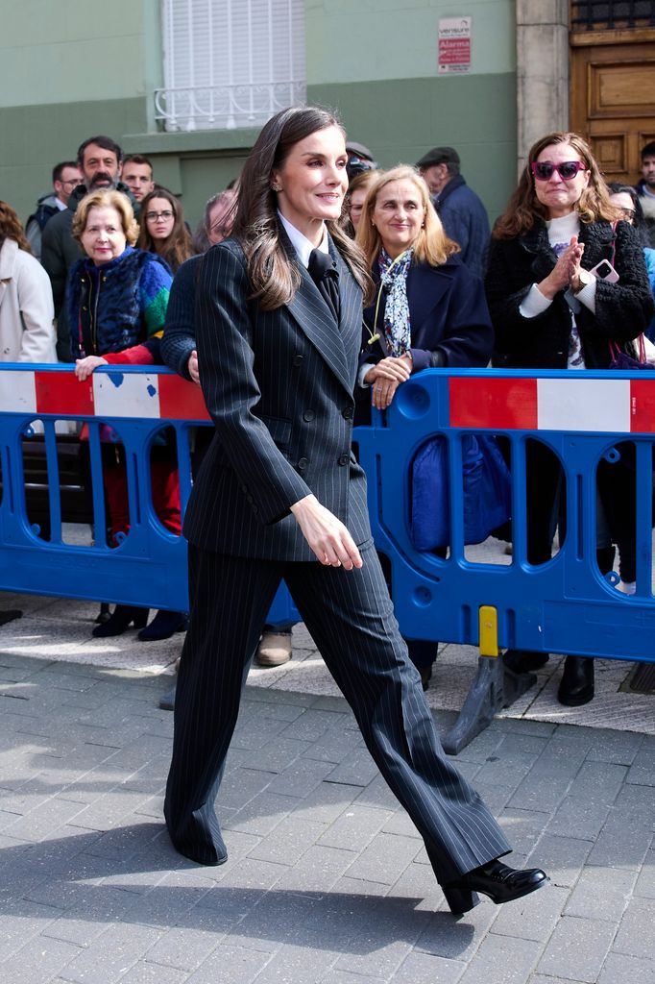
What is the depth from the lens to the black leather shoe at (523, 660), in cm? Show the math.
Edge pixels: (503, 657), (549, 659)
Actual size across the line of sight ~ 17.8 cm
Size in the image = sqrt((549 - 503)**2 + (659 - 657)**2) = 46 px
Focal length ~ 1330 px
Depth = focal length * actual size / size in the image = 1330 * 17.8 / 46 = 514.7 cm
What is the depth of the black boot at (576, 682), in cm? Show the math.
Edge pixels: (575, 656), (575, 707)
Actual size across the line of sight ~ 18.5 cm
Size in the image = 707 - 656 = 51 px
Depth = focal length * actual size / size in the image = 1330 * 18.5 / 51 = 482.5 cm
